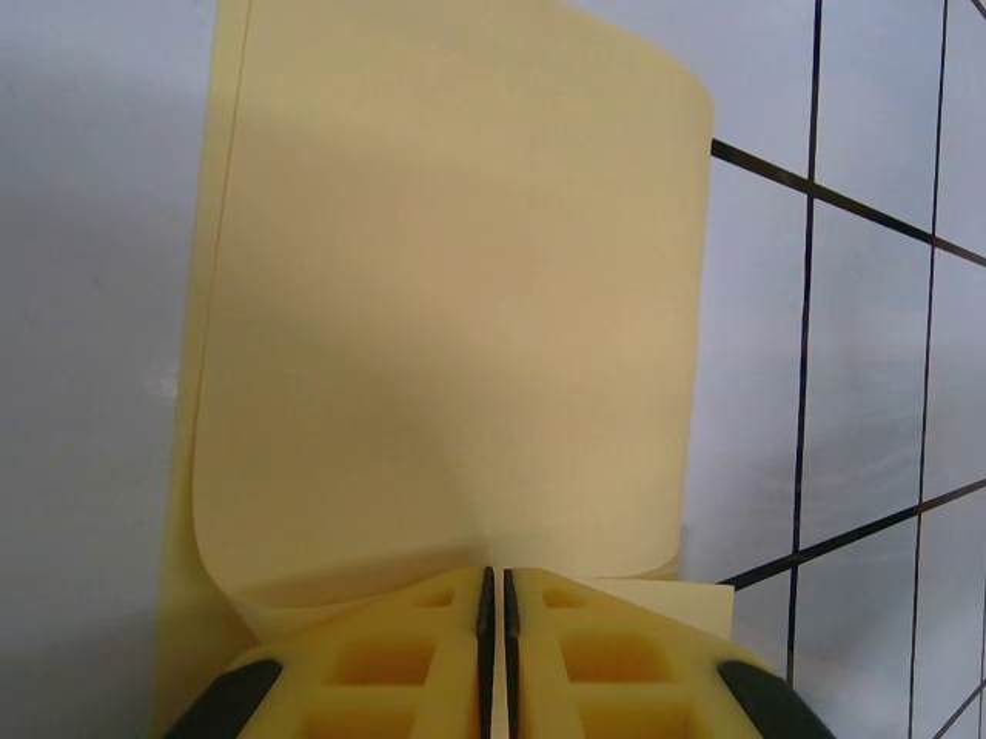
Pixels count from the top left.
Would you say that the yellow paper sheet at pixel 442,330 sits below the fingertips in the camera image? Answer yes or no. no
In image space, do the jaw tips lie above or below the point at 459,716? above
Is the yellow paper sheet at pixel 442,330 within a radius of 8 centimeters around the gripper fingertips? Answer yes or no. yes
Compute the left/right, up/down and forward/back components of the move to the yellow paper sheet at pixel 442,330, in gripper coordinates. left 0.9 centimeters, up 3.8 centimeters, forward 1.5 centimeters
